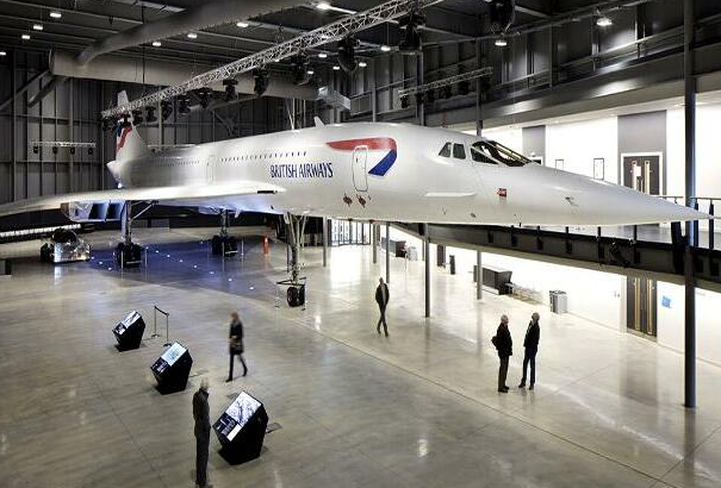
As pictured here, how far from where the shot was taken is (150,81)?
24.3 meters

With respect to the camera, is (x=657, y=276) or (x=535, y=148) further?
(x=535, y=148)

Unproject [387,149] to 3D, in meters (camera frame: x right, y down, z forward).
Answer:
(0.62, -2.13, 12.22)

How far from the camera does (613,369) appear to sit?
11.8 metres

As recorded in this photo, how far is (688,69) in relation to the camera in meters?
9.71

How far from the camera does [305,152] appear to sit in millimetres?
14654

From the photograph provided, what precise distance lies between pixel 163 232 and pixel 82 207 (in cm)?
1400

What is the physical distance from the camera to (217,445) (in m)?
7.87

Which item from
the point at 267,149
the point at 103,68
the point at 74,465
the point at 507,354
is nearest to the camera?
the point at 74,465

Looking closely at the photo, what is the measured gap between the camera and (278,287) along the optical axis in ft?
60.2

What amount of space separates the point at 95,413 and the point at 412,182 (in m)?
7.46

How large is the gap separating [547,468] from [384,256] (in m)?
20.6

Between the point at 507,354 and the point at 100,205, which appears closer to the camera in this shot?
the point at 507,354

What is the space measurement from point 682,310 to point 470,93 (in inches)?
380

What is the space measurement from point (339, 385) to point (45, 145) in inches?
1201

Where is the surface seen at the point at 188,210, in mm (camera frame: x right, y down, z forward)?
(-10425, -2064, 32885)

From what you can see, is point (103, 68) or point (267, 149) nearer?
point (267, 149)

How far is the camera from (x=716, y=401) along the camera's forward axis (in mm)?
10265

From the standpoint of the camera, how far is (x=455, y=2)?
17.6 m

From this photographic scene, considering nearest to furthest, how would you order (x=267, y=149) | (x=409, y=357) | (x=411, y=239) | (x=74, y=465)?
(x=74, y=465) < (x=409, y=357) < (x=267, y=149) < (x=411, y=239)

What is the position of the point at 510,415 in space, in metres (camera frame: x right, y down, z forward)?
(2.51, 2.88, 9.06)

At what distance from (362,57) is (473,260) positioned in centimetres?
1055

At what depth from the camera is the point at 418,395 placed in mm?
9828
